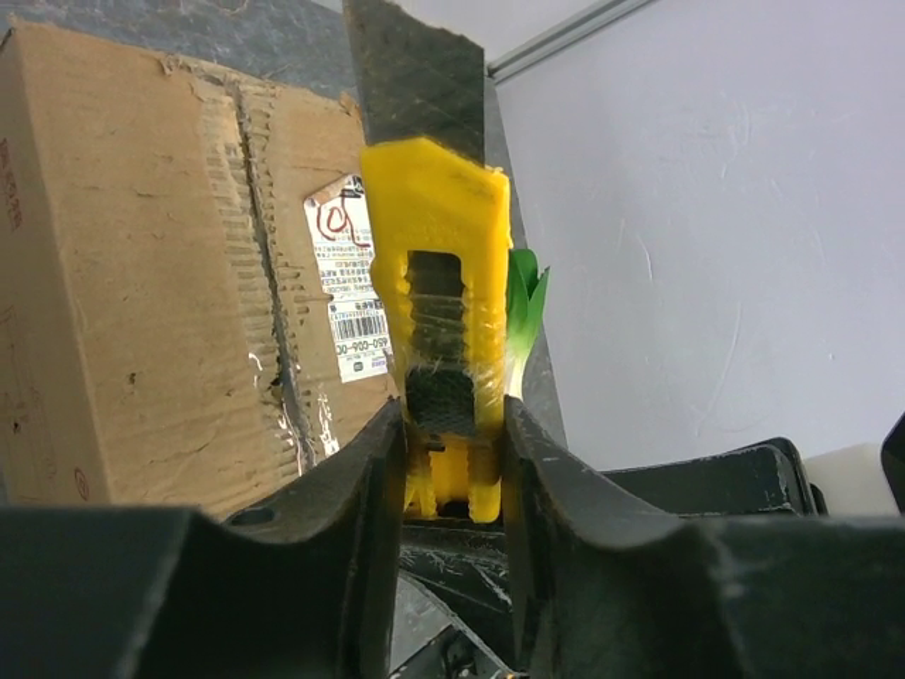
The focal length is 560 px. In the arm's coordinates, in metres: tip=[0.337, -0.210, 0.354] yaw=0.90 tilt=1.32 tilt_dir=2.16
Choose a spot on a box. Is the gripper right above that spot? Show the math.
Box: pixel (171, 375)
Where the gripper would land: (190, 454)
Gap right in the image ≈ -0.014 m
Gap up in the image ≈ 0.032 m
Image right, in the arm's axes = (cos(yaw), sin(yaw)) = (cos(0.90), sin(0.90)) = (0.622, 0.783)
Image up, in the arm's axes = (-sin(yaw), cos(yaw)) = (-0.783, 0.622)
Move = gap right × image right + gap up × image up = -0.014 × (0.622, 0.783) + 0.032 × (-0.783, 0.622) = (-0.034, 0.009) m
Goal = tip + move = (0.337, -0.210) + (-0.034, 0.009) = (0.303, -0.201) m
Length of the move = √((-0.034)² + 0.009²) = 0.035 m
Lined up (within 0.02 m)? 0.035 ≥ 0.02, so no
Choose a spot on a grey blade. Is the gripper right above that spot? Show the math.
Grey blade: pixel (419, 74)
Where the gripper would land: (190, 454)
Gap right in the image ≈ -0.062 m, after correcting for the viewing angle (in raw pixels, the point is right of the landing spot)
Gap up in the image ≈ 0.039 m
Image right, in the arm's axes = (cos(yaw), sin(yaw)) = (cos(0.90), sin(0.90)) = (0.622, 0.783)
Image up, in the arm's axes = (-sin(yaw), cos(yaw)) = (-0.783, 0.622)
Move = gap right × image right + gap up × image up = -0.062 × (0.622, 0.783) + 0.039 × (-0.783, 0.622) = (-0.069, -0.024) m
Goal = tip + move = (0.337, -0.210) + (-0.069, -0.024) = (0.268, -0.234) m
Length of the move = √((-0.069)² + (-0.024)²) = 0.073 m
Lined up (within 0.02 m)? 0.073 ≥ 0.02, so no
